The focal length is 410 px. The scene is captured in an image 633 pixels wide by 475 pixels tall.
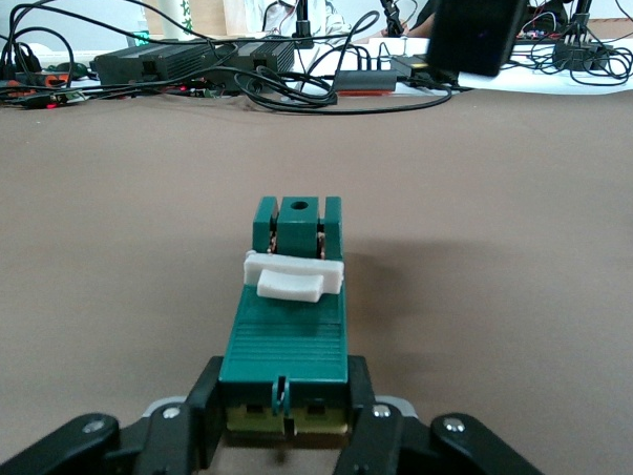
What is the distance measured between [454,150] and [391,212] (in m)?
0.146

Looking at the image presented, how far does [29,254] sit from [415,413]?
252mm

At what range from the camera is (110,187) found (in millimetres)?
345

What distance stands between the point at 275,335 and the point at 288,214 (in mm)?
62

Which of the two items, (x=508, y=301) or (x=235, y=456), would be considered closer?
(x=235, y=456)

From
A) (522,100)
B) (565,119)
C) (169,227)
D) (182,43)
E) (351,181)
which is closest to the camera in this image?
(169,227)

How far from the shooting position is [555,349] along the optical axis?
177 mm

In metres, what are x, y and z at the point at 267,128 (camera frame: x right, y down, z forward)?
(-0.057, -0.126, 0.472)

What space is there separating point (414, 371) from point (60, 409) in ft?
0.472

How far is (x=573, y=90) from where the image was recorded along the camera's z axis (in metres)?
0.590

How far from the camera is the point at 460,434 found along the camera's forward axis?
0.339ft

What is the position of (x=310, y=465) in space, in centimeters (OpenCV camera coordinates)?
(-0.2, 7.8, 13.8)

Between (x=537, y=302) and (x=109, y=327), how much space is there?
0.215 m

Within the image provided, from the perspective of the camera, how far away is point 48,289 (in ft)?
0.745

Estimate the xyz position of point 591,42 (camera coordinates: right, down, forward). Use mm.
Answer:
(535, -379, 786)

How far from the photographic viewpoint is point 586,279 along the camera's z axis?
218 millimetres

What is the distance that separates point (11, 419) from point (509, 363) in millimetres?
203

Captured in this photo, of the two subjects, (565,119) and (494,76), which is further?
(565,119)

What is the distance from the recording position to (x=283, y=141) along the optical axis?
43.4 cm

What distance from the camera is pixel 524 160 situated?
368mm

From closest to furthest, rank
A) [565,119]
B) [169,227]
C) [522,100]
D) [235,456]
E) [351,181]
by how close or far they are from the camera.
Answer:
1. [235,456]
2. [169,227]
3. [351,181]
4. [565,119]
5. [522,100]

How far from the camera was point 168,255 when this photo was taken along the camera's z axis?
25.2 cm

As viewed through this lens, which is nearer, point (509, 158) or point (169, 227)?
point (169, 227)
